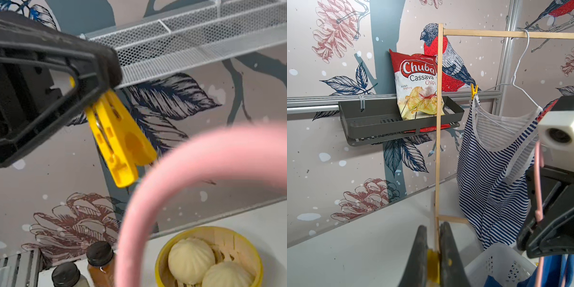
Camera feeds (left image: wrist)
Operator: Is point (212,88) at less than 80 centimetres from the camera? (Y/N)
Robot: Y
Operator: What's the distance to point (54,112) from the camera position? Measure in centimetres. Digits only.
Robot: 15.5
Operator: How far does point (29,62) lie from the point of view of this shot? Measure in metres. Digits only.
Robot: 0.143
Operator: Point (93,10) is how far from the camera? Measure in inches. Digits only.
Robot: 21.3
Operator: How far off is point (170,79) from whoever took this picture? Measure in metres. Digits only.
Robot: 0.609
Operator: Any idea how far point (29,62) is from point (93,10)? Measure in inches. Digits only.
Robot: 17.0
